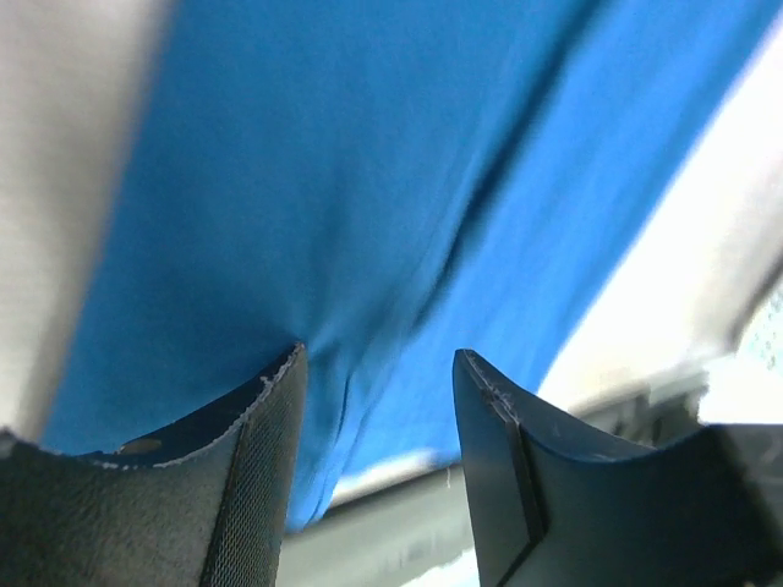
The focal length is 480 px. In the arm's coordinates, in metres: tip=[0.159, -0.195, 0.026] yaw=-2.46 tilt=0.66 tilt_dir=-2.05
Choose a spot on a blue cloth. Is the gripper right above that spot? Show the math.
Blue cloth: pixel (387, 184)
Going straight down, the gripper lands at: (356, 329)
Offset right in the picture ≈ 0.012 m
Offset up in the picture ≈ 0.048 m
Picture right, in the arm's axes = (cos(yaw), sin(yaw)) = (cos(-2.46), sin(-2.46)) = (-0.777, -0.630)
Picture up, in the arm's axes = (-sin(yaw), cos(yaw)) = (0.630, -0.777)
Move = offset right * picture right + offset up * picture up = 0.012 * (-0.777, -0.630) + 0.048 * (0.630, -0.777) = (0.021, -0.045) m
New position = tip + move = (0.159, -0.195) + (0.021, -0.045) = (0.180, -0.240) m
Length of the move = sqrt(0.021^2 + (-0.045)^2) = 0.050 m
Lined up (within 0.02 m)? 0.050 >= 0.02, so no
